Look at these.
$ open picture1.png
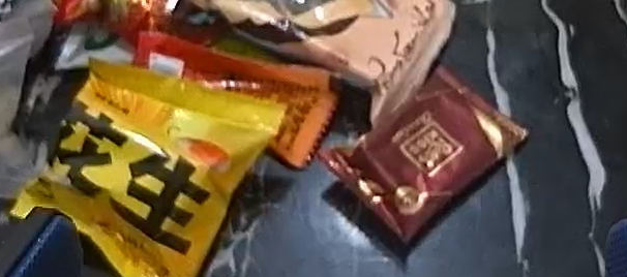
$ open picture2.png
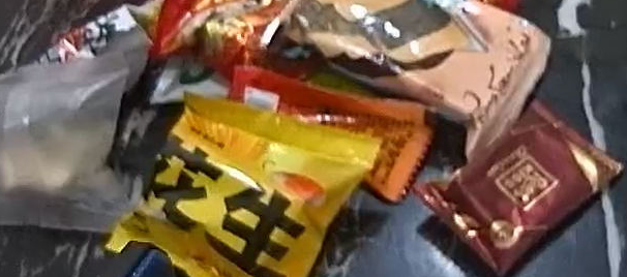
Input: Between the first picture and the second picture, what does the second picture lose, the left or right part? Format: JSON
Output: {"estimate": "right"}
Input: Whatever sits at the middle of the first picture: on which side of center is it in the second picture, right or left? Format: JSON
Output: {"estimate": "right"}
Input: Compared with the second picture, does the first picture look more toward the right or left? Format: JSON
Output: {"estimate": "right"}
